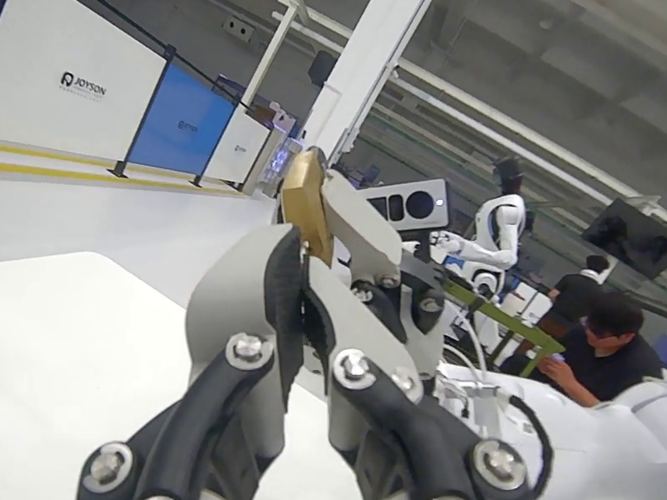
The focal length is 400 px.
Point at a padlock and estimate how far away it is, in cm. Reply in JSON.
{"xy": [304, 212], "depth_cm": 13.9}
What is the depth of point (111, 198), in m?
2.788
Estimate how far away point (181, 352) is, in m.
0.556
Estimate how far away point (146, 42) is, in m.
2.907
